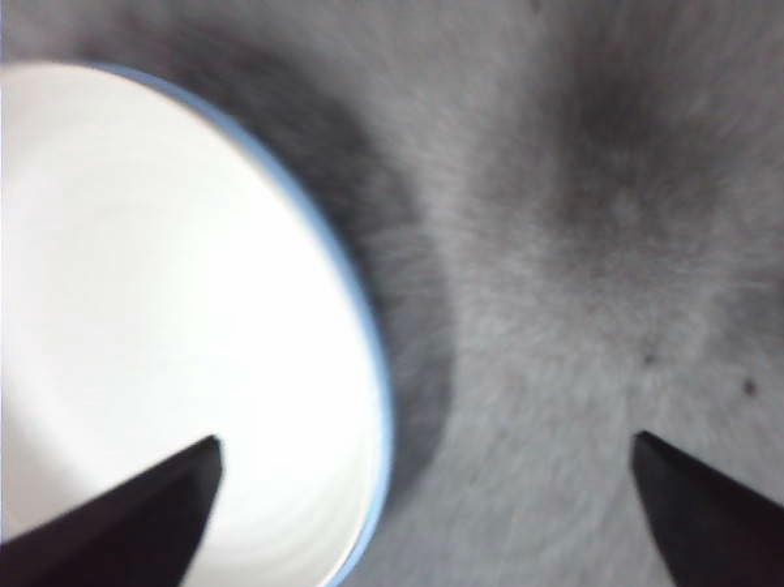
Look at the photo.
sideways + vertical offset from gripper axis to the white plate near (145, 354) Move 11.2 cm to the left and 2.8 cm down.
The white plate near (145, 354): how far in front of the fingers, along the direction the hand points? Around 10.7 cm to go.
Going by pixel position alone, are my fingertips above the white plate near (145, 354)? No.
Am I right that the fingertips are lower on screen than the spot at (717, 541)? No.
